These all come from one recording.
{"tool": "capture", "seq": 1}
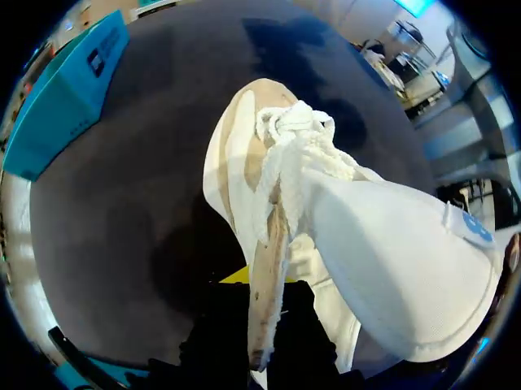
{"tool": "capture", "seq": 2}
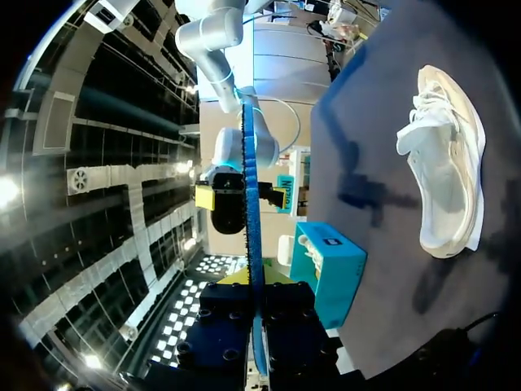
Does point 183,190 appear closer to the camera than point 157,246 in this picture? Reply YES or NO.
NO
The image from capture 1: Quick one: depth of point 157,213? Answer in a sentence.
In camera coordinates, point 157,213 has a depth of 6.6 inches.
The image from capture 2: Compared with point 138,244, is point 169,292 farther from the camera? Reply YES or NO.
YES
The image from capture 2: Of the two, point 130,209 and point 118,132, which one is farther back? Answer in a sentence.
Of the two, point 130,209 and point 118,132, the farther is point 130,209.
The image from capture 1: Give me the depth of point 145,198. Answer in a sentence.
Looking through the camera, point 145,198 is about 6.6 inches away.
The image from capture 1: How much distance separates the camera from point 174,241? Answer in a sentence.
Point 174,241 appears at a camera distance of 6.5 inches.
